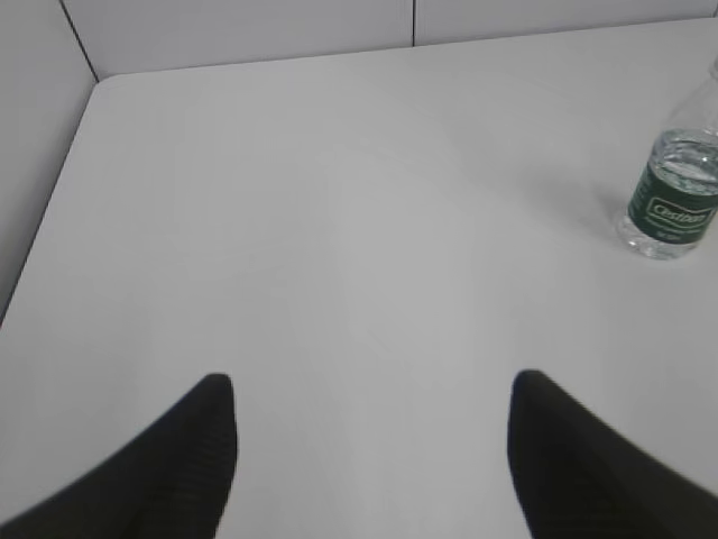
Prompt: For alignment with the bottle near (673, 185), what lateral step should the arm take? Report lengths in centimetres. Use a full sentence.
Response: Centering the tool tip on the bottle near (673, 185) calls for a sideways translation of 22.3 cm right.

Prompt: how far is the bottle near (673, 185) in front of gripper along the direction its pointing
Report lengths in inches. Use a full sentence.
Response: The approach-axis offset between the TCP and the bottle near (673, 185) is 11.6 in.

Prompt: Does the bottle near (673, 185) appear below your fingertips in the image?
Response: No.

